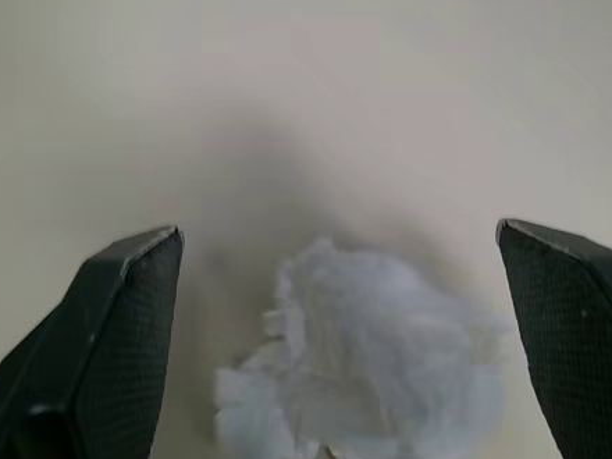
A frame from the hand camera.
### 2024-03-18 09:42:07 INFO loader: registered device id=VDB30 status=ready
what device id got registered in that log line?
VDB30

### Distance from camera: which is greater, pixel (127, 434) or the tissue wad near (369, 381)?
The tissue wad near (369, 381).

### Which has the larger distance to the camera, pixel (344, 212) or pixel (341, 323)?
Pixel (344, 212).

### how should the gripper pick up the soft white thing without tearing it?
close slowly and squeeze lightly

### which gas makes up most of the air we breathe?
nitrogen

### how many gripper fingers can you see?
two

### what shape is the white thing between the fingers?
an irregular, crumpled lump

